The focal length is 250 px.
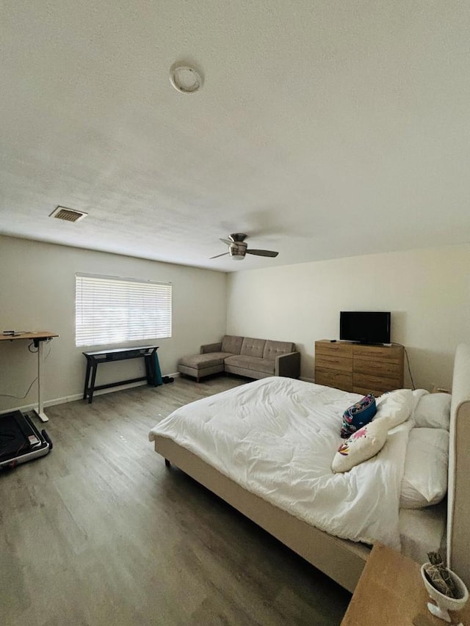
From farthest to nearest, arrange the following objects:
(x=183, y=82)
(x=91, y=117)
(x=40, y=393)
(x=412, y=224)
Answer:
(x=40, y=393)
(x=412, y=224)
(x=91, y=117)
(x=183, y=82)

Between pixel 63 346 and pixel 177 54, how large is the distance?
4.33 metres

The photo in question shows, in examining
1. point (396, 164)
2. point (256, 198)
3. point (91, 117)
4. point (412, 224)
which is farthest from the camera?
point (412, 224)

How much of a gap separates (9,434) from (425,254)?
6.25m

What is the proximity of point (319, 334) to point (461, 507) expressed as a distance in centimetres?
432

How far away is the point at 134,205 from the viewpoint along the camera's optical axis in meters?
2.43

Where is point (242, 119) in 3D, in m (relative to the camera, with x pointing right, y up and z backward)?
(0.04, 1.04, -1.33)

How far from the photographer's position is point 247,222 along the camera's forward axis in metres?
2.87

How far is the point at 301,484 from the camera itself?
1452 millimetres

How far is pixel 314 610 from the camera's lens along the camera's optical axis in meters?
1.29

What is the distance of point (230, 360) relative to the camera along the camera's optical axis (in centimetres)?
562

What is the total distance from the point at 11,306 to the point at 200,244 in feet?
9.55

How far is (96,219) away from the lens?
9.28ft

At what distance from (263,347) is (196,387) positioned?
1797 millimetres

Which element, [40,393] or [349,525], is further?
[40,393]

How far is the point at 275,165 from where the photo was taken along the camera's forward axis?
68.8 inches

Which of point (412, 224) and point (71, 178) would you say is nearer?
point (71, 178)

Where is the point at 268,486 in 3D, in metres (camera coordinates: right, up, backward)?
(0.21, -1.09, -1.55)

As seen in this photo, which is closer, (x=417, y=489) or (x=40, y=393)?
(x=417, y=489)

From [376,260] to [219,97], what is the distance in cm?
417

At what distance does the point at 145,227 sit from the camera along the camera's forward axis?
3.08 meters

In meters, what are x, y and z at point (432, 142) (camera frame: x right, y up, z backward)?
(1.18, 1.02, -1.48)

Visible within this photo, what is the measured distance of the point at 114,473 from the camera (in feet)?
7.70
